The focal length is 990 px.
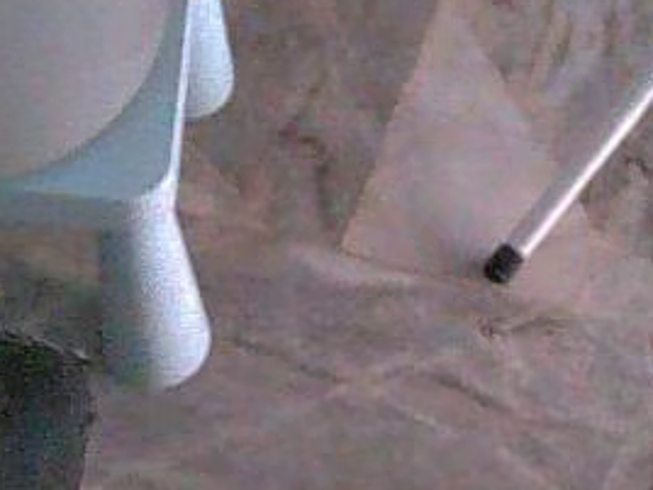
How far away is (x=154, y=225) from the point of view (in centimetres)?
60.2

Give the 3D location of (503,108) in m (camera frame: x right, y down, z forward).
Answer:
(0.176, -0.133, 0.972)

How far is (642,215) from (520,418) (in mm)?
246

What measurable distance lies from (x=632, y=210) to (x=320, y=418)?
0.372 metres

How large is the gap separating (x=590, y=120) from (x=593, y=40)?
98mm

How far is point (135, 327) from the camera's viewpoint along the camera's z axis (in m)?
0.742

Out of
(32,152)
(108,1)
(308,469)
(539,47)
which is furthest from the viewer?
(539,47)

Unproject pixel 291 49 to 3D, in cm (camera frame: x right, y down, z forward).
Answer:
(-3.2, -18.8, 96.6)

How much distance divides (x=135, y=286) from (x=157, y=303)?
0.024m

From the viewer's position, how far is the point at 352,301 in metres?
0.867

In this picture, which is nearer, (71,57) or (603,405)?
(71,57)

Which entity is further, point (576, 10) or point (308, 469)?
point (576, 10)

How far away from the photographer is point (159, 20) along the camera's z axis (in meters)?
0.543

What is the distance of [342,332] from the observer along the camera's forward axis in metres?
0.854

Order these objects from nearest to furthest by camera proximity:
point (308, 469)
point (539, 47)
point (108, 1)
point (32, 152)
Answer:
point (108, 1) < point (32, 152) < point (308, 469) < point (539, 47)

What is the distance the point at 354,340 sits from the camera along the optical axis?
2.798 ft

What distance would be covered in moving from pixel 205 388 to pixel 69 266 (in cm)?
15.8

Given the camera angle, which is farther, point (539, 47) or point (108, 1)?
point (539, 47)

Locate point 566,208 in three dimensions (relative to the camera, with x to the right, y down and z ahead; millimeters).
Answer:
(215, -32, 872)

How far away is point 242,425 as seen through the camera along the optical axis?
0.809 metres

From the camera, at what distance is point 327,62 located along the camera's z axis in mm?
966

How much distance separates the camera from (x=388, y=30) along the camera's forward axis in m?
0.991

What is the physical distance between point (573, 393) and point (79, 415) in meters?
0.811
